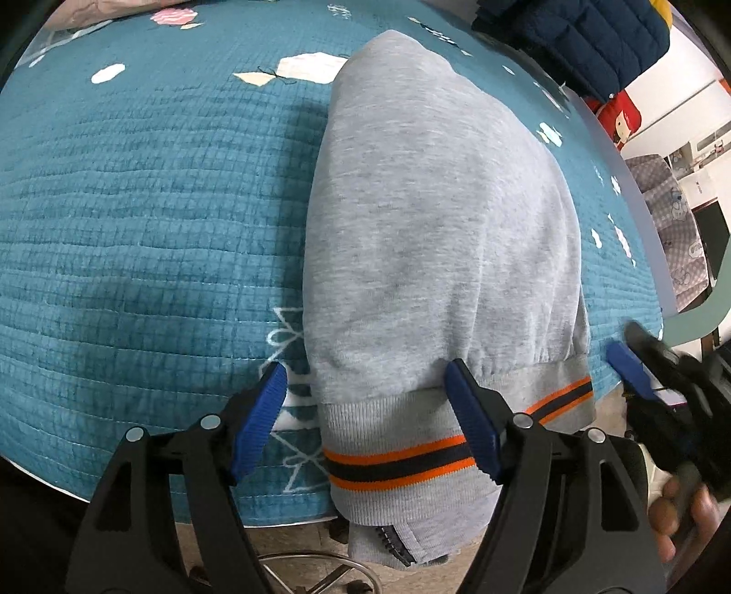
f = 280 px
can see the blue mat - 1.
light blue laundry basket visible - 0.
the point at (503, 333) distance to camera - 5.4 inches.
